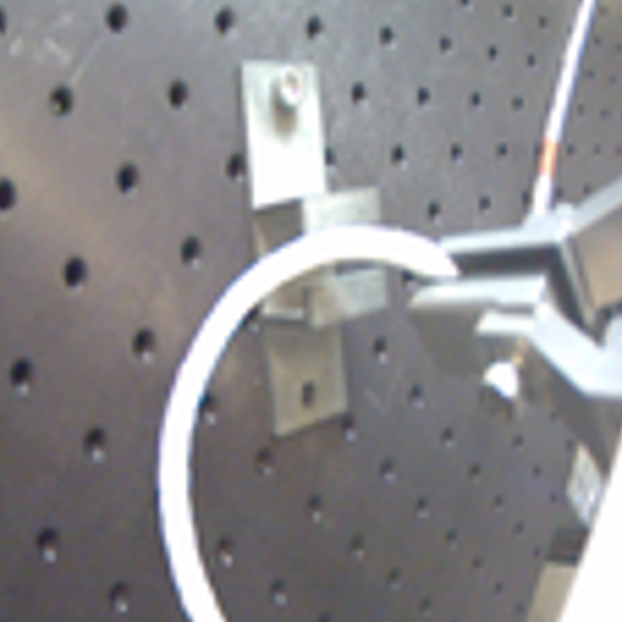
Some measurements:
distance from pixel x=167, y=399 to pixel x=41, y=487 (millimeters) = 40
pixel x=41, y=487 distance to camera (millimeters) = 134
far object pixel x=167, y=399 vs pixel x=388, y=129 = pixel x=388, y=129
